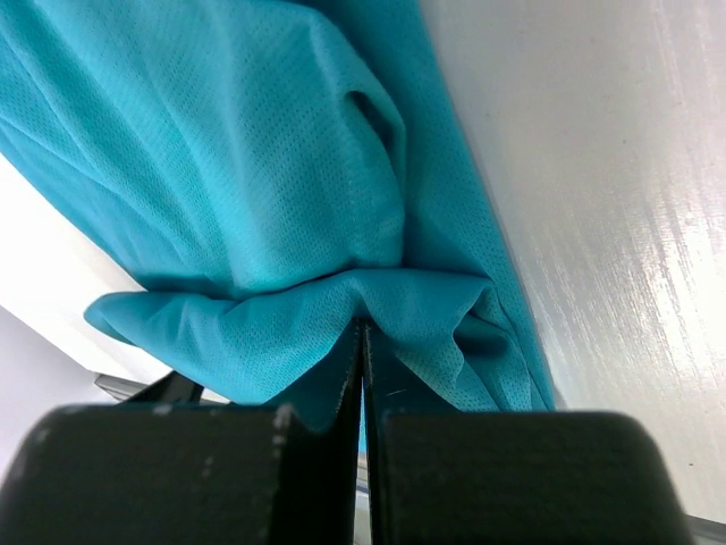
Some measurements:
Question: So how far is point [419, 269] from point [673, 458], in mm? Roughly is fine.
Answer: Approx. 118 millimetres.

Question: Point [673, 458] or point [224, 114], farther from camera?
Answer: Point [673, 458].

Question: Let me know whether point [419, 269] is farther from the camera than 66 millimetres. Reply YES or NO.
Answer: YES.

